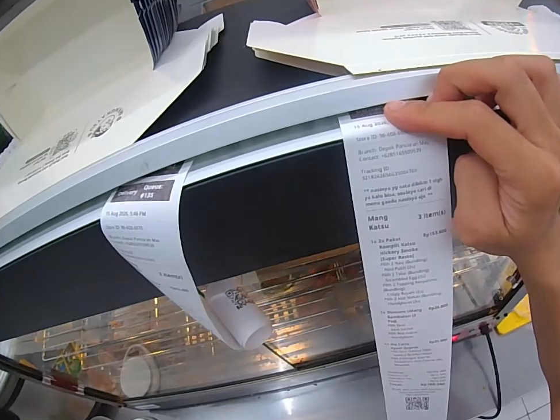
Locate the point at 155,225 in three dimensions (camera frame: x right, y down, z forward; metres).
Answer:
(-0.069, 0.007, 0.186)

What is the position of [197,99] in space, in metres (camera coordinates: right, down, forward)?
(-0.064, -0.082, 0.249)

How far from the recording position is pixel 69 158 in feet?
0.83

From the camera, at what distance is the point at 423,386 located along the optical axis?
0.24 m

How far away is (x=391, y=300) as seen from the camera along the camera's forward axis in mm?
209

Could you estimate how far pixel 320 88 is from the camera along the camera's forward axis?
0.582 ft

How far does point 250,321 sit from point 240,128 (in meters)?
0.15

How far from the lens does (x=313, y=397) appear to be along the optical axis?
66.1 centimetres

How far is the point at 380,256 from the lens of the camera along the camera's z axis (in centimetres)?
19.9

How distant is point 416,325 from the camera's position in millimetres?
213

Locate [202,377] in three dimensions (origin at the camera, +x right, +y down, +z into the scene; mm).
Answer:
(-191, 370, 724)

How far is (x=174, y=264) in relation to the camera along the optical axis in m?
0.19

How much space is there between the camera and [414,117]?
0.518ft

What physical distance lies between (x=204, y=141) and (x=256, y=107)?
33 mm
